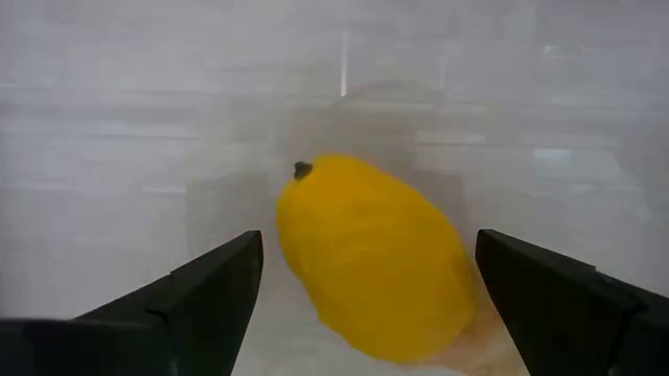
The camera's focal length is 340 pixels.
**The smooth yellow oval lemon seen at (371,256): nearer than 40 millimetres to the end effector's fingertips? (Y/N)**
Y.

